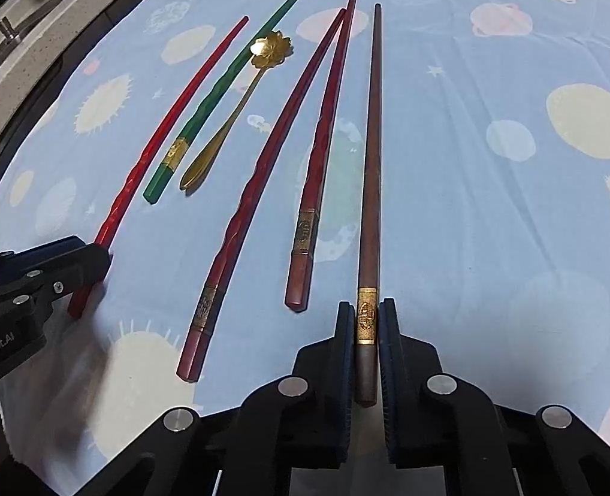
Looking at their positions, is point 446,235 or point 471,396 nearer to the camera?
point 471,396

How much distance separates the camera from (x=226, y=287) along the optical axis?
0.479 ft

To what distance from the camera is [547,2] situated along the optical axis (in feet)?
0.578

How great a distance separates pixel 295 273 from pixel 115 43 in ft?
1.134

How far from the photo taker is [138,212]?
0.183 metres

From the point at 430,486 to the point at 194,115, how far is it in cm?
20.9

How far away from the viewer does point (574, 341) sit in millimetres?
99

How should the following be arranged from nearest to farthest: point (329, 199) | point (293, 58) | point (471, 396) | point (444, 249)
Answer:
point (471, 396) → point (444, 249) → point (329, 199) → point (293, 58)

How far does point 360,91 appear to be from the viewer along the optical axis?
0.175 meters

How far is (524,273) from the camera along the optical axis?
115mm

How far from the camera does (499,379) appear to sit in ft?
0.337

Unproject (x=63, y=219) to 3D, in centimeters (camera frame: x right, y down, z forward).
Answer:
(-16.0, -1.5, 20.6)

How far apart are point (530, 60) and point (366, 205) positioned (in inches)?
5.04

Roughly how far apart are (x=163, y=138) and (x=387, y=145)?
133 mm

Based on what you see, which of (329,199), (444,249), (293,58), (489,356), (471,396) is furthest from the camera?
(293,58)

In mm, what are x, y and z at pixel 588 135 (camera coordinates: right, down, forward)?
(129, -51, 129)

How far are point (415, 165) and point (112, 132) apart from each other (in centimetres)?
20.8

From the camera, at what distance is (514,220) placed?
0.407 feet

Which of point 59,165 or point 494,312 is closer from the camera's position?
point 494,312

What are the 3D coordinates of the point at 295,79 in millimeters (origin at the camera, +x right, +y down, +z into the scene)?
(-8, -94, 194)

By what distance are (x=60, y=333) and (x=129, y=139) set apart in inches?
5.02

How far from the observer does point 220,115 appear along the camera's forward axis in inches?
7.83
